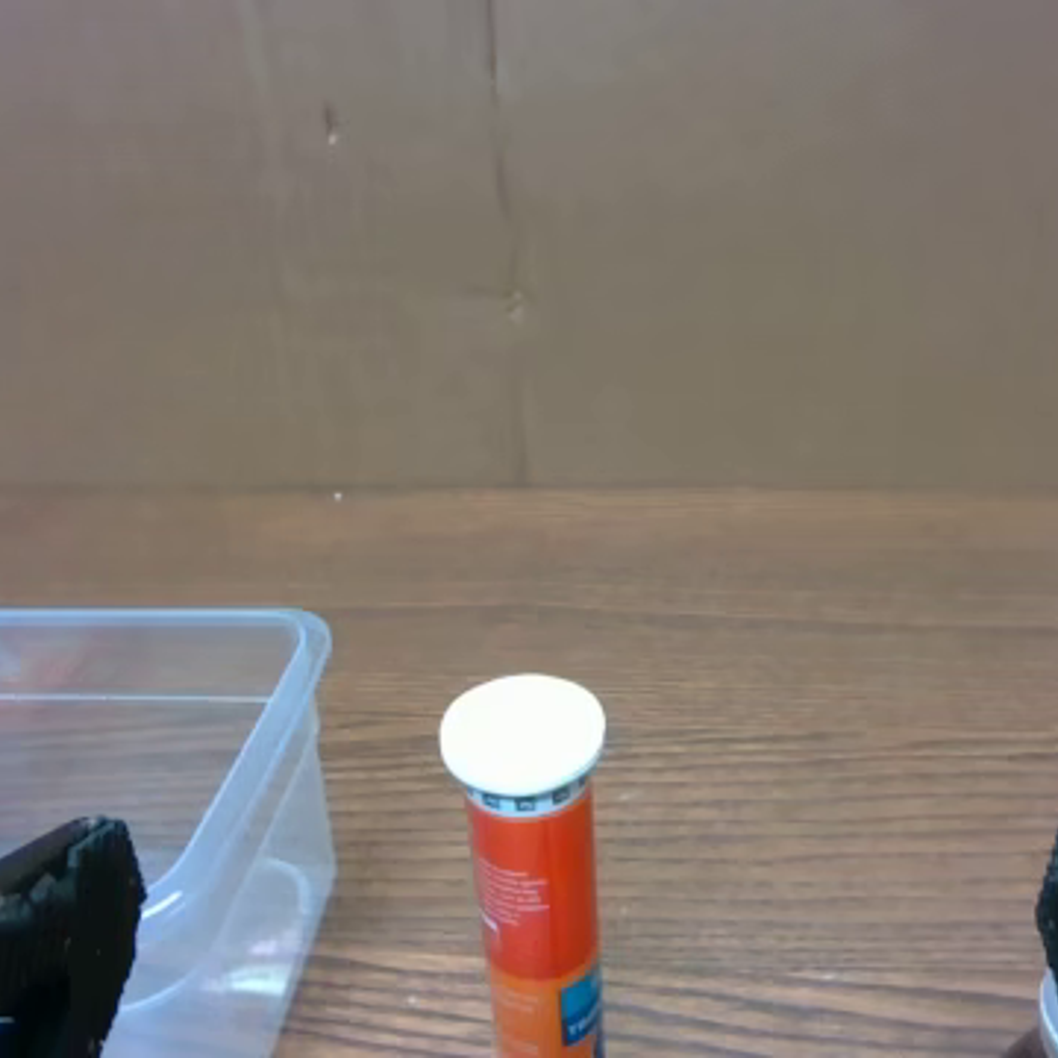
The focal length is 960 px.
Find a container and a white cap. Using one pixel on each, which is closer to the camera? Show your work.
Container: pixel (13, 718), depth ~ 34.6 cm
White cap: pixel (521, 730), depth ~ 19.7 cm
Depths: 19.7 < 34.6
Answer: white cap
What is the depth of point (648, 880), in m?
0.334
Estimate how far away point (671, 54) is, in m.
0.519
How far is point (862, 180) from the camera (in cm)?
53.7
